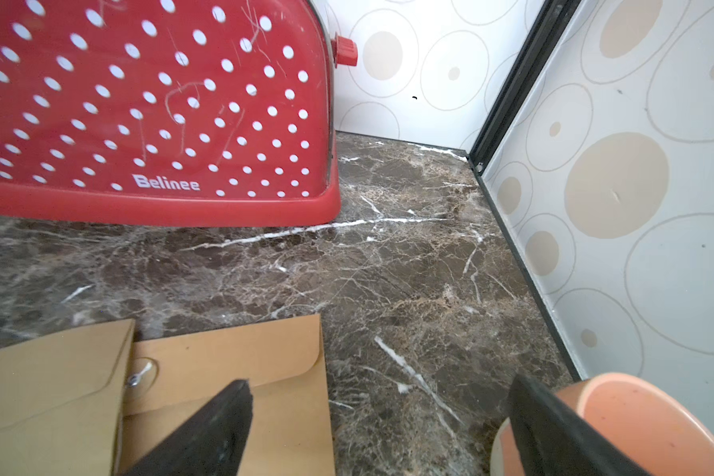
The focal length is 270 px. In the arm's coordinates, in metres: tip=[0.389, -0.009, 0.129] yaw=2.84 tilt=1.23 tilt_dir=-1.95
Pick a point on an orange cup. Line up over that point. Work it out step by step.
Orange cup: at (647, 427)
Going straight down, the gripper lands at: (345, 446)
Gap right in the picture ≈ 0.146 m
Gap up in the picture ≈ 0.001 m
Picture right, in the arm's axes = (cos(yaw), sin(yaw)) = (cos(2.84), sin(2.84)) = (-0.955, 0.297)
Picture up, in the arm's axes = (-sin(yaw), cos(yaw)) = (-0.297, -0.955)
Move = gap right × picture right + gap up × picture up = 0.146 × (-0.955, 0.297) + 0.001 × (-0.297, -0.955) = (-0.140, 0.042) m
Target = tip + move = (0.389, -0.009) + (-0.140, 0.042) = (0.249, 0.033) m
Distance to move = √((-0.140)² + 0.042²) = 0.146 m
Lined up before moving (within 0.02 m)? 0.146 ≥ 0.02, so no
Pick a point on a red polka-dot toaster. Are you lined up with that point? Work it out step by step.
Red polka-dot toaster: at (165, 116)
Going straight down, the gripper lands at: (345, 446)
Gap right in the picture ≈ -0.149 m
Gap up in the picture ≈ 0.147 m
Picture right, in the arm's axes = (cos(yaw), sin(yaw)) = (cos(2.84), sin(2.84)) = (-0.955, 0.297)
Picture up, in the arm's axes = (-sin(yaw), cos(yaw)) = (-0.297, -0.955)
Move = gap right × picture right + gap up × picture up = -0.149 × (-0.955, 0.297) + 0.147 × (-0.297, -0.955) = (0.099, -0.185) m
Target = tip + move = (0.389, -0.009) + (0.099, -0.185) = (0.488, -0.194) m
Distance to move = √(0.099² + (-0.185)²) = 0.210 m
Lined up (within 0.02 m)? 0.210 ≥ 0.02, so no
